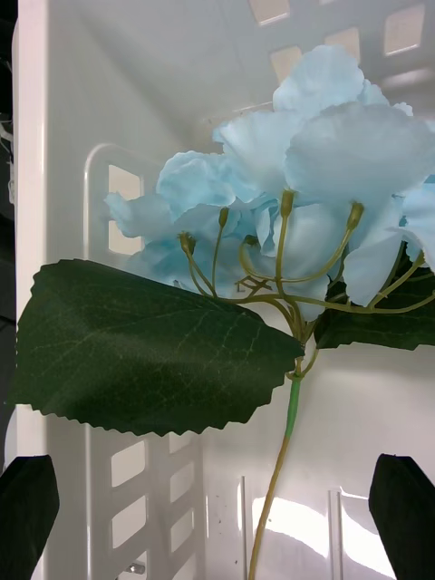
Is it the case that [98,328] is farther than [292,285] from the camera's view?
No

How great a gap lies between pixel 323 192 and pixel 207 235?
0.160 ft

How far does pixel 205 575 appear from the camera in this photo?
0.665 feet

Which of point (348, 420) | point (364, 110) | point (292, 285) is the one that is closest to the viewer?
point (364, 110)

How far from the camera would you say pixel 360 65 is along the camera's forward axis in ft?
0.529

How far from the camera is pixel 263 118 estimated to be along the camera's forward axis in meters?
0.105

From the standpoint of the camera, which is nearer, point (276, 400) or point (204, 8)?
point (204, 8)

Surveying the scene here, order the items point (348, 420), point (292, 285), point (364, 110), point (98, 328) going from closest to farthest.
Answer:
point (364, 110) < point (98, 328) < point (292, 285) < point (348, 420)

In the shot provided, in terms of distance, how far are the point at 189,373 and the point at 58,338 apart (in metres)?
0.044

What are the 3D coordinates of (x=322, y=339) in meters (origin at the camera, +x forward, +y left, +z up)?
(0.157, -0.047, -0.022)

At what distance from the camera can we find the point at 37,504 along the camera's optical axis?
0.091 m

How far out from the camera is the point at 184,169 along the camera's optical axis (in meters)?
0.128

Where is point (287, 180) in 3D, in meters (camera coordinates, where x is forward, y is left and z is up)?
(0.108, -0.022, 0.033)

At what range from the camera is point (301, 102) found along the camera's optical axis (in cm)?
11.4

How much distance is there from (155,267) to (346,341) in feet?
0.286

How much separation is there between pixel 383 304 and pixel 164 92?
146mm

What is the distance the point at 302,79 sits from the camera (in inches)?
4.53

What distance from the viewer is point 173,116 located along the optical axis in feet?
0.639

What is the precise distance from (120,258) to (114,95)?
2.93 inches

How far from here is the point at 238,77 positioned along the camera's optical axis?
170 millimetres

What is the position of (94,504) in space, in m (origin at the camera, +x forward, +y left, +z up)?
(0.138, 0.047, -0.084)

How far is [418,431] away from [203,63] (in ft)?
0.643

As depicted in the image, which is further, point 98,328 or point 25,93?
point 25,93
